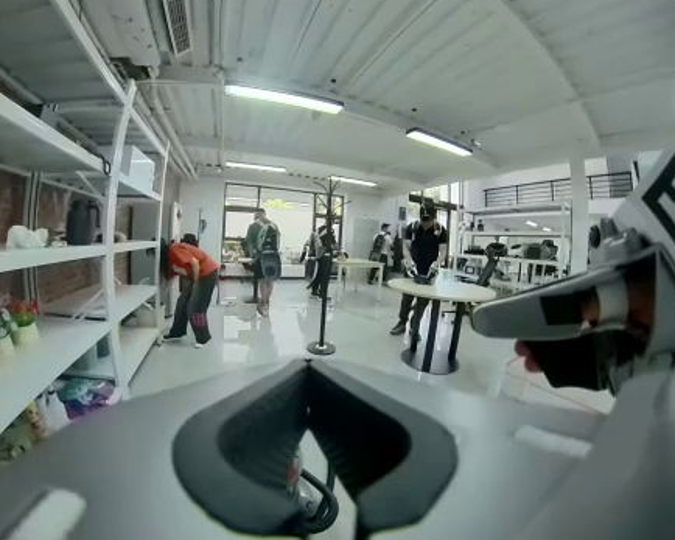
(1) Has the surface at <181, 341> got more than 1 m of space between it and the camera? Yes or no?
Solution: Yes.
